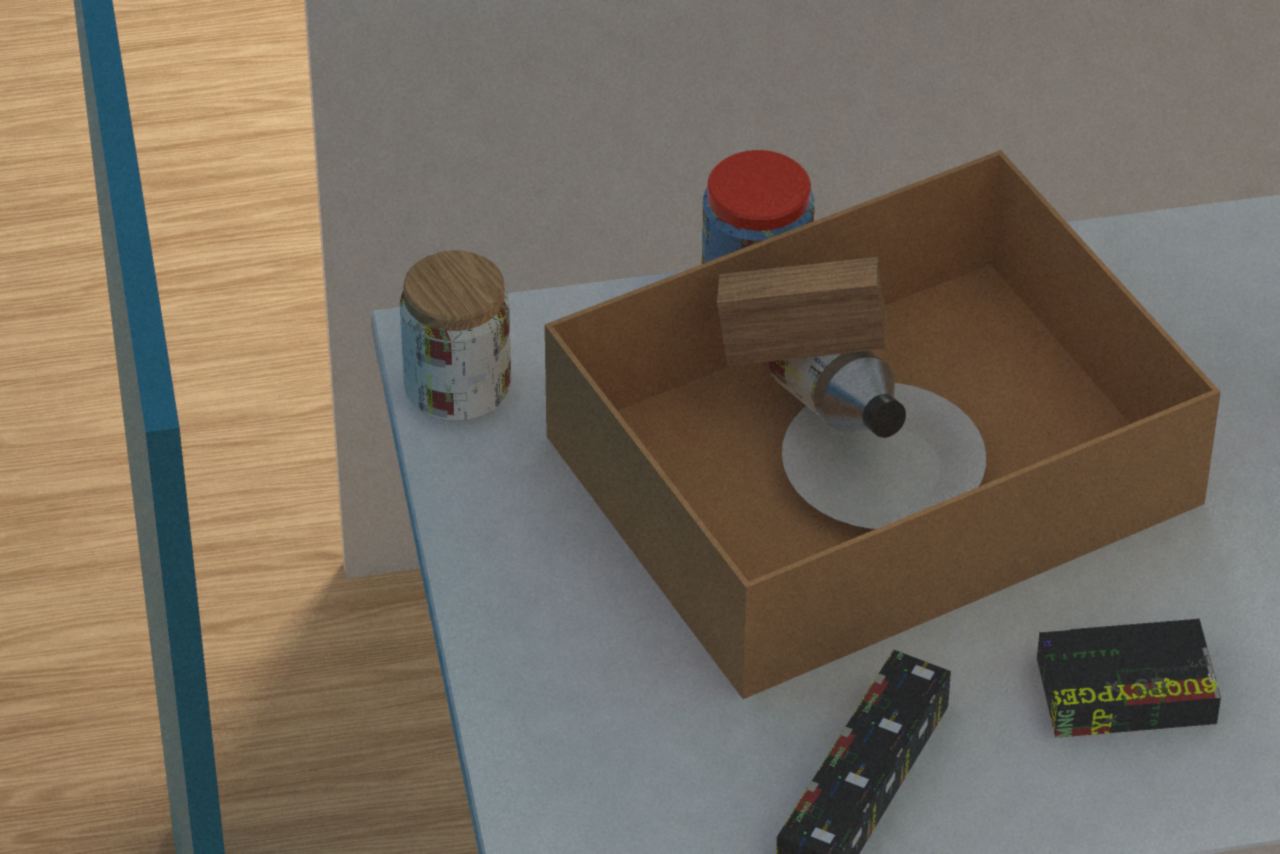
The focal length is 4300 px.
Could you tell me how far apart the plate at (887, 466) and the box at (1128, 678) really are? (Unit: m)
0.28m.
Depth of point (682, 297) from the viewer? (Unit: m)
3.24m.
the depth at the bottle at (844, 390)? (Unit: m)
3.19m.
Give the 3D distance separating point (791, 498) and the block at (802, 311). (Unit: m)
0.14m.
